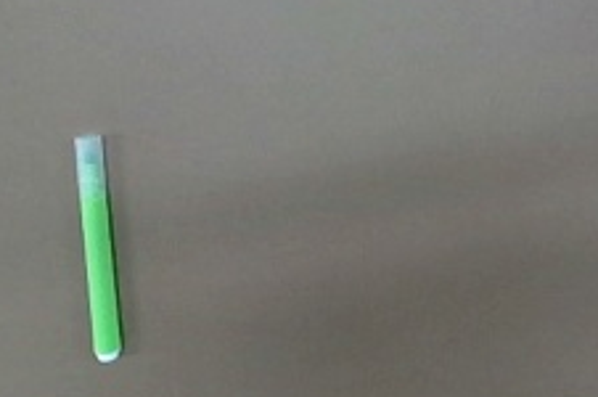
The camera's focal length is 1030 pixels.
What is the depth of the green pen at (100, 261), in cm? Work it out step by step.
True size ≈ 13.3 cm
Endpoints: (89, 135), (110, 362)
Size in pixels = √((110 − 89)² + (362 − 135)²) = 228 px
Depth = focal length × true size / size in pixels = 1030 × 13.3 / 228 = 60.1 cm
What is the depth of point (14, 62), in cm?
58.5
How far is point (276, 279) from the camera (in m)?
0.591
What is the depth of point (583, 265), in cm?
58.3
